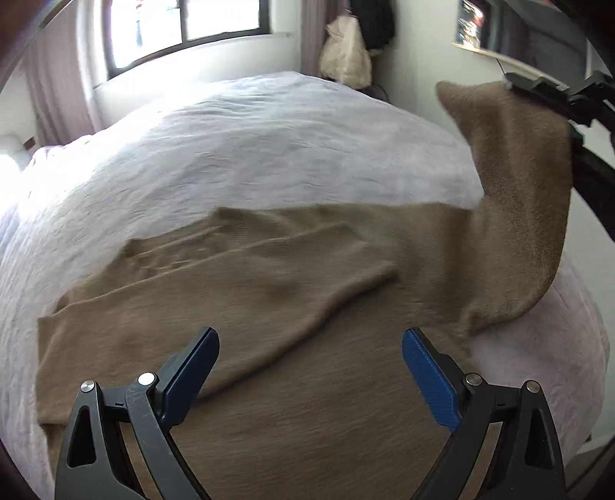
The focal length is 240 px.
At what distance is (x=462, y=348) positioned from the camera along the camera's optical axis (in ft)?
0.45

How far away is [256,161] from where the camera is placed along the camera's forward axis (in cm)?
30.9

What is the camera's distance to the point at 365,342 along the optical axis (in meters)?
0.15

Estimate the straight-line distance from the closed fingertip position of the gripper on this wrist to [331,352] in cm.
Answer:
3.3

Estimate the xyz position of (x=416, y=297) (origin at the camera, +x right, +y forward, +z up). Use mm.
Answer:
(83, 168, -26)

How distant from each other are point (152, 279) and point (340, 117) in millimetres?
427

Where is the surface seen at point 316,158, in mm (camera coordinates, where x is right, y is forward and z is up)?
(11, 307, 146)

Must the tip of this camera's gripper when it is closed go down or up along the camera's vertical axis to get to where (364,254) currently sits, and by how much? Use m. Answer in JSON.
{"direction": "up", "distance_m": 0.043}

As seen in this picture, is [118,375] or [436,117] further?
[436,117]

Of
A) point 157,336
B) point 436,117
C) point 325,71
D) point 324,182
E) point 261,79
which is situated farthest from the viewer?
point 325,71

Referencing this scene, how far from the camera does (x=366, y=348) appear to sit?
0.15 meters

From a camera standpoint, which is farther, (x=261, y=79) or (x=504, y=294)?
(x=261, y=79)

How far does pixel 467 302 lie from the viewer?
16.0cm

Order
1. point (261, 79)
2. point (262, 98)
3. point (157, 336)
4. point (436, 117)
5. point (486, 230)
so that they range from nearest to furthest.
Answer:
point (157, 336) < point (486, 230) < point (262, 98) < point (261, 79) < point (436, 117)

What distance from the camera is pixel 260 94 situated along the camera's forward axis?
637 mm

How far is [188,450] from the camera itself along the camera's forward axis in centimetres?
10.2

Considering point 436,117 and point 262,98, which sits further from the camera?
point 436,117

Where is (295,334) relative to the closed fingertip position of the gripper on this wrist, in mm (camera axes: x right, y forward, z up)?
(-9, 28, -14)

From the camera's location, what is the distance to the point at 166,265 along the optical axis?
0.20 m

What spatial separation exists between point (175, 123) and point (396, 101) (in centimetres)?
145.1

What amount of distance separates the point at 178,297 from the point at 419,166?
1.063ft

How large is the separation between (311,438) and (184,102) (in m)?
1.06

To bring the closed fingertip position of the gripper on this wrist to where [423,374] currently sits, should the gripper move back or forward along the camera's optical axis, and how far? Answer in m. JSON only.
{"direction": "back", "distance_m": 0.048}

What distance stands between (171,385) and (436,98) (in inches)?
62.61

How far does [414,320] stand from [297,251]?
0.372ft

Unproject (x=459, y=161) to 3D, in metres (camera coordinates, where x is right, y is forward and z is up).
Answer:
(0.228, 0.282, 0.155)

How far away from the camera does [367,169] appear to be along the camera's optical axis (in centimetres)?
28.6
